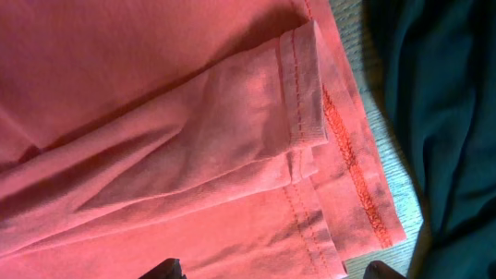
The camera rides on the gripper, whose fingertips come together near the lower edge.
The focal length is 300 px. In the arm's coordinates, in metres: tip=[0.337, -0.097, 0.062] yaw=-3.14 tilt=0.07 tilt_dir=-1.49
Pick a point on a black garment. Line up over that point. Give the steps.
Black garment: at (475, 54)
Spot straight below the gripper: (273, 191)
Offset right in the image ≈ 0.081 m
Offset up in the image ≈ 0.066 m
Image right, in the arm's axes = (cos(yaw), sin(yaw)) = (cos(-3.14), sin(-3.14)) = (-1.000, -0.002)
Image up, in the arm's axes = (-sin(yaw), cos(yaw)) = (0.002, -1.000)
Move = offset right × image right + offset up × image up = 0.081 × (-1.000, -0.002) + 0.066 × (0.002, -1.000) = (-0.081, -0.066) m
Goal = tip + move = (0.337, -0.097) + (-0.081, -0.066) = (0.256, -0.163) m
Distance to move = √((-0.081)² + (-0.066)²) = 0.104 m
Lined up to begin with (within 0.02 m)? 0.104 ≥ 0.02, so no
